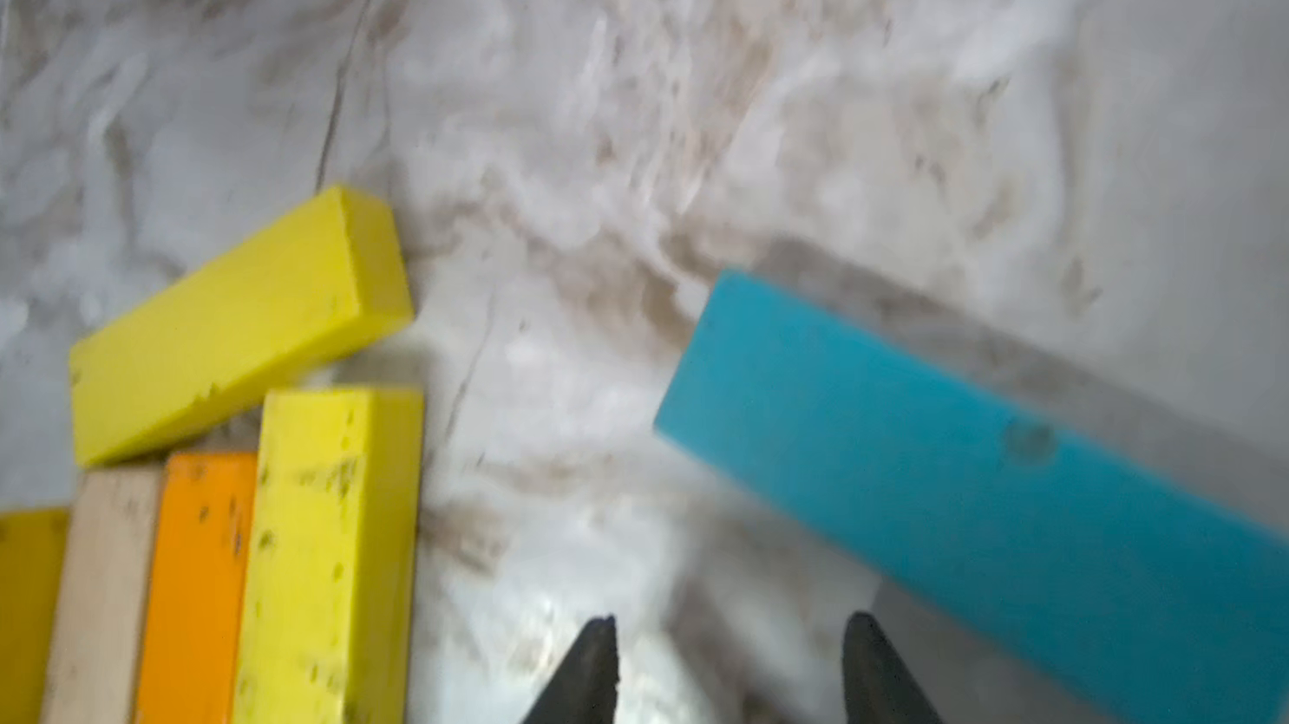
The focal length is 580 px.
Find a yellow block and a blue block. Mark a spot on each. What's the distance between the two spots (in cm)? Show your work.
Yellow block: pixel (300, 295), depth: about 12.5 cm
Blue block: pixel (1155, 598), depth: about 7.5 cm
Difference across the image: about 15.2 cm
Depth difference = 12.5 - 7.5 = 5.0 cm
Total distance = sqrt(difference across the image^2 + depth difference^2) = sqrt(15.2^2 + 5.0^2) = 16.0 cm
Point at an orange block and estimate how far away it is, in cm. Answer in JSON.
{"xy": [190, 646], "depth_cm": 12.2}
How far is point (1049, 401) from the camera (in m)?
0.10
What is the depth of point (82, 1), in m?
0.19
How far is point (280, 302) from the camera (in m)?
0.13
